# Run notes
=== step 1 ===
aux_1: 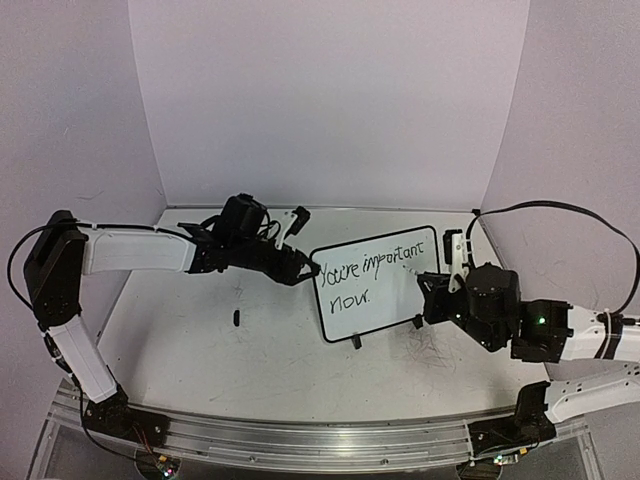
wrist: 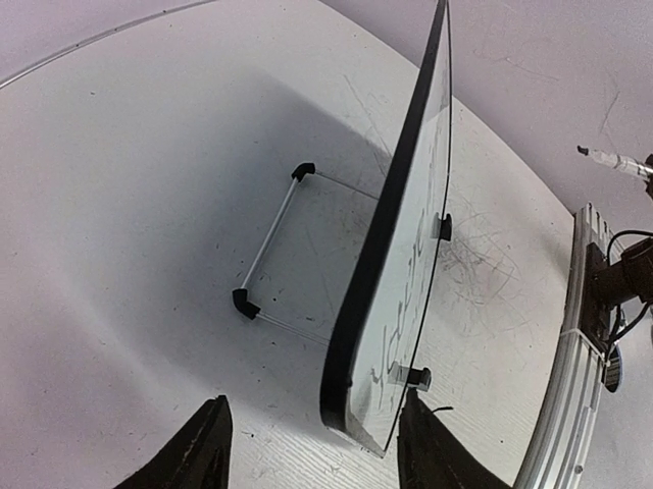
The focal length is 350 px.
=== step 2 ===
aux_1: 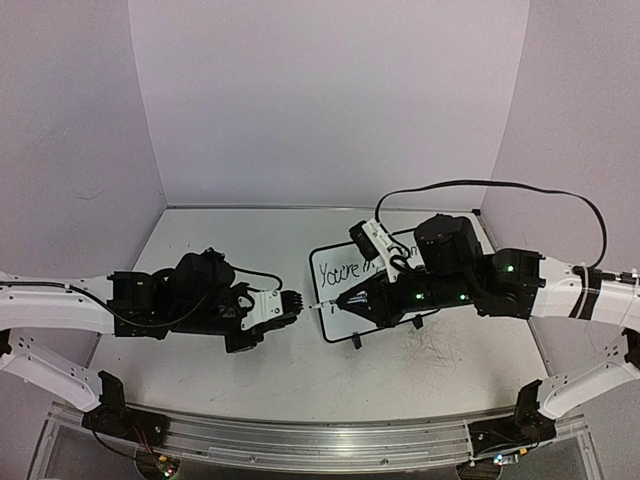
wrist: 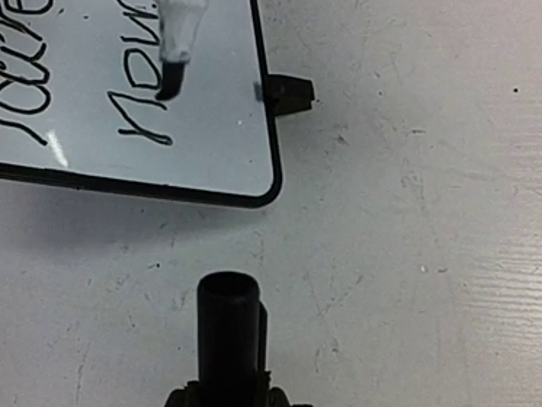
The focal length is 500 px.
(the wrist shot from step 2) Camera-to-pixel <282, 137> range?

roughly 0.306 m

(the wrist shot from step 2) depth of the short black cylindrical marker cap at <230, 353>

roughly 0.086 m

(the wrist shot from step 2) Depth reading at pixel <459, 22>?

roughly 0.286 m

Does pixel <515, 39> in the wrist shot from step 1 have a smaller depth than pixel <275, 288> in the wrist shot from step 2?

nope

